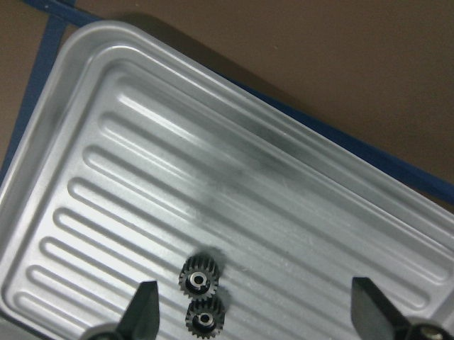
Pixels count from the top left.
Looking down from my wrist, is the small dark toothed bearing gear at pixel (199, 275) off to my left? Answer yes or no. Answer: yes
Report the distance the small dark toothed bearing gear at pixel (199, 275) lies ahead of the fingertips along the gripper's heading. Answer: 2.0 cm
